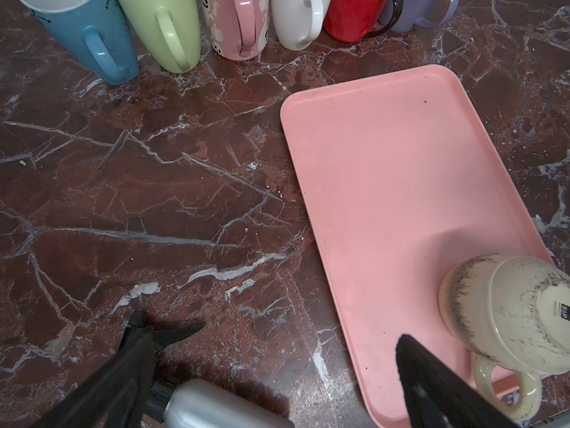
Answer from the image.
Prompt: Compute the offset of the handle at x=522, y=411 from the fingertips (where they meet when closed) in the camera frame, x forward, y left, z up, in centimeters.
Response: (11.0, -21.0, -10.7)

